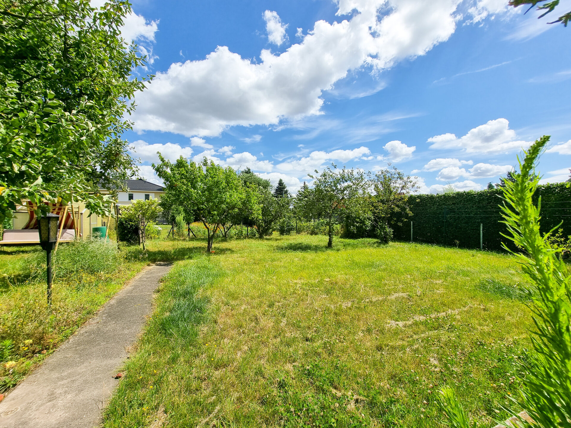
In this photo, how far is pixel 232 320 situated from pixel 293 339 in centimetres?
120

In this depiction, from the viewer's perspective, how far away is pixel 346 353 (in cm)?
348

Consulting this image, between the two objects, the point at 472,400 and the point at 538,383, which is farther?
the point at 472,400

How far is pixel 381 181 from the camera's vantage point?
588 inches

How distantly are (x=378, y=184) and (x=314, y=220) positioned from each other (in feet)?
22.0

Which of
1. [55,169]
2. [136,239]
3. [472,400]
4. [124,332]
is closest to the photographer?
[472,400]

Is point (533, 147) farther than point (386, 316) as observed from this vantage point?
No

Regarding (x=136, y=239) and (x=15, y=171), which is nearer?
(x=15, y=171)

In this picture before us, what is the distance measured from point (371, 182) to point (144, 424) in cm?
1282

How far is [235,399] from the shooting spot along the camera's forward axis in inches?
107

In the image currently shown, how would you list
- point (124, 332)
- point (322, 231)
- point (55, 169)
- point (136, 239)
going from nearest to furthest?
point (55, 169), point (124, 332), point (136, 239), point (322, 231)

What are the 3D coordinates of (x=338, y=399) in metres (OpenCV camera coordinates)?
(0.58, 2.02, 2.71)

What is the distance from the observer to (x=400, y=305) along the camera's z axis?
16.0 feet

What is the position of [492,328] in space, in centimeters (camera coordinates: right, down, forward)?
(328, 182, 396)

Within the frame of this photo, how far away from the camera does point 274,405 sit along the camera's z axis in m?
2.66

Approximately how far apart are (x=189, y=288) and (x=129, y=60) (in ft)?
16.7

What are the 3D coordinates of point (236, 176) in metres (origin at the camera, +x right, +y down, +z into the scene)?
(-2.52, -1.93, 12.92)

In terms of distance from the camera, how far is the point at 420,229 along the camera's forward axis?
47.6ft

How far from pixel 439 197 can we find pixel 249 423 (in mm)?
14644

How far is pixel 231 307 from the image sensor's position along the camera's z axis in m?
4.95

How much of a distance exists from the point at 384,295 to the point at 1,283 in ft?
25.4

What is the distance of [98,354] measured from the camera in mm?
3473

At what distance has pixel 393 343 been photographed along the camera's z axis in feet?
12.0
